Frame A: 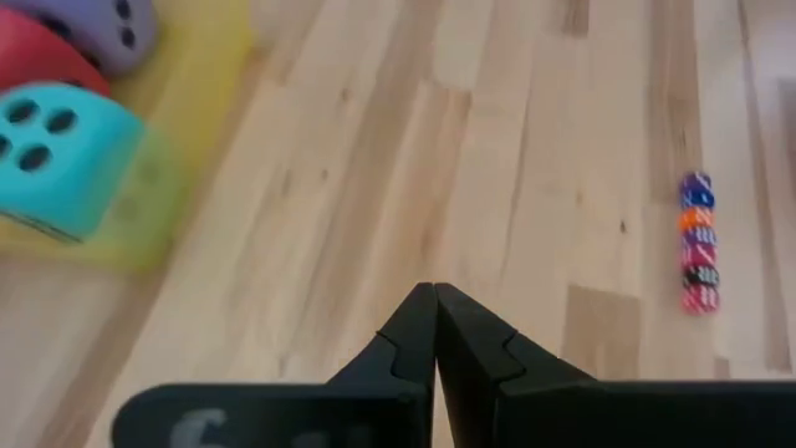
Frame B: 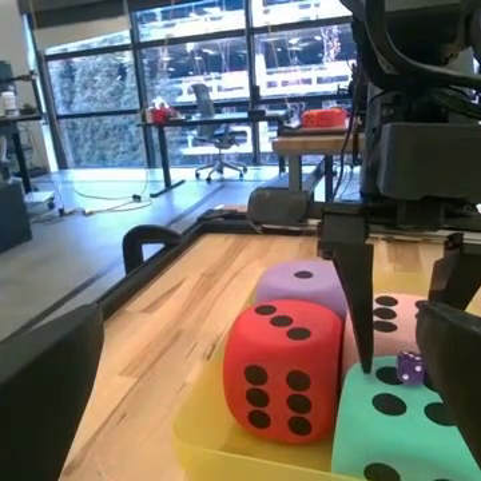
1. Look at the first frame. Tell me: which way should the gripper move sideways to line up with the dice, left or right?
left
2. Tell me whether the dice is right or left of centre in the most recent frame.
right
